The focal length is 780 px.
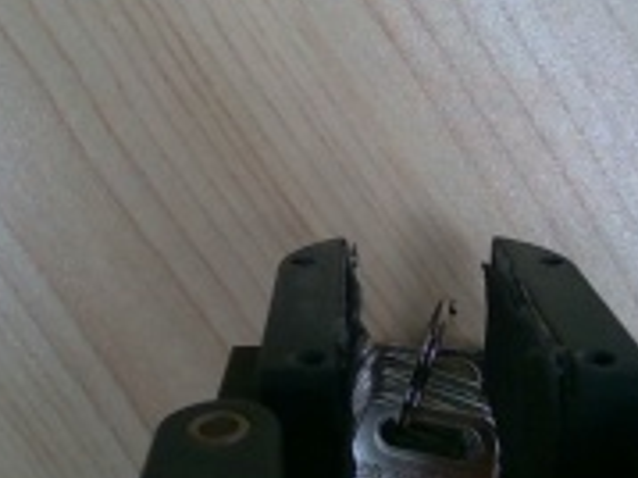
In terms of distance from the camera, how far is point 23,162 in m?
0.125

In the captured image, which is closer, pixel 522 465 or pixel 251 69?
pixel 522 465

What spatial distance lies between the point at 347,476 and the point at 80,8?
0.275ft

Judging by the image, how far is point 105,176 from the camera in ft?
0.408

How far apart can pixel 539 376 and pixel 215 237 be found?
2.48 inches

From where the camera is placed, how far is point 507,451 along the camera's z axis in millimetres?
87

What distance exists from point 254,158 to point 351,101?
1.7 centimetres

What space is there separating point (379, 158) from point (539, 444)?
0.057 m

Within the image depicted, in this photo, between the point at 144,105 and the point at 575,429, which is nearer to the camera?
the point at 575,429

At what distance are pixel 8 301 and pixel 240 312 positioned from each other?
0.038 meters

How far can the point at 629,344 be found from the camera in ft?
0.242

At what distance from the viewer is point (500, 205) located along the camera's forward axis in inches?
4.74

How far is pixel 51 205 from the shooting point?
125 mm

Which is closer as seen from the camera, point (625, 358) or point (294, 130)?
point (625, 358)

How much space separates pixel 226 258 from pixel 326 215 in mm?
17

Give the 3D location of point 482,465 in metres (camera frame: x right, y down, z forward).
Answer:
(0.022, 0.030, 0.101)

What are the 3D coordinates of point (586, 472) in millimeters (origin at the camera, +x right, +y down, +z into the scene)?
(26, 22, 73)

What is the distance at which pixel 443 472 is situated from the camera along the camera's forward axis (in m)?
0.098

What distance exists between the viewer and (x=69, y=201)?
0.411 ft

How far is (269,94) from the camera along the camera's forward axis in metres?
0.121

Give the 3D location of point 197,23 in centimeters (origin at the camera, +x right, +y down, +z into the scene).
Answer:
(-1.8, -3.3, 12.1)
